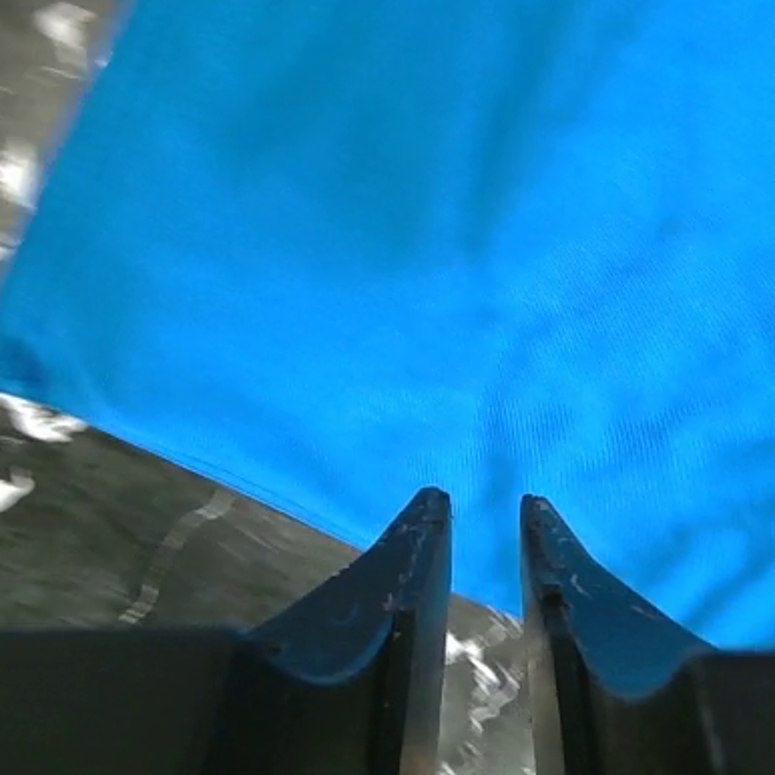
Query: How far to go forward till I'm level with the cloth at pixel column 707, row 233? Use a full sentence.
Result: The axial distance from the jaws to the cloth at pixel column 707, row 233 is 9 centimeters.
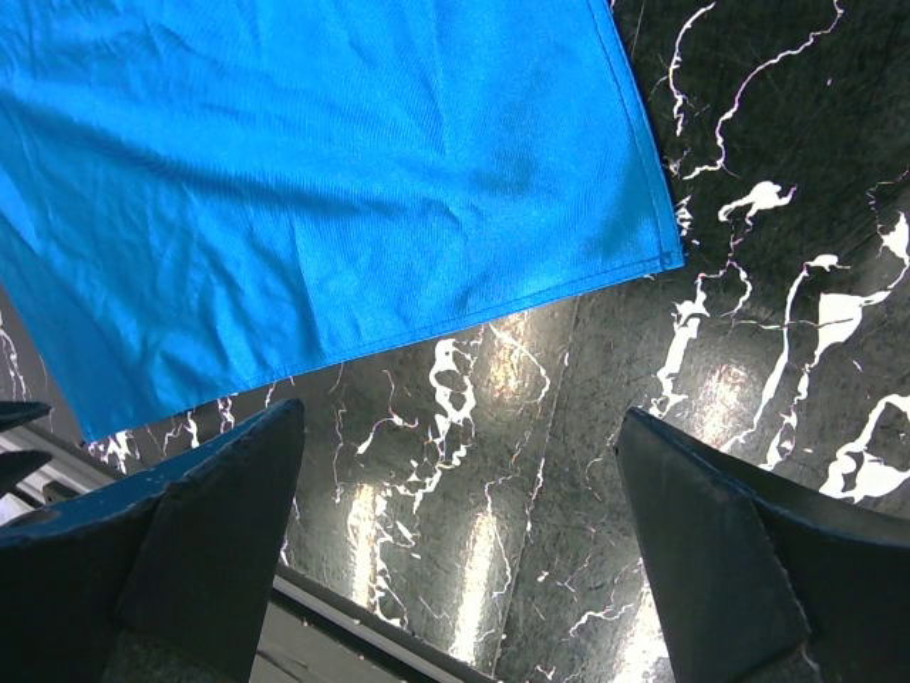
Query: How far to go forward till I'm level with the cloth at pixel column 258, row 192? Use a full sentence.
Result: The axial distance from the jaws to the cloth at pixel column 258, row 192 is 17 centimeters.
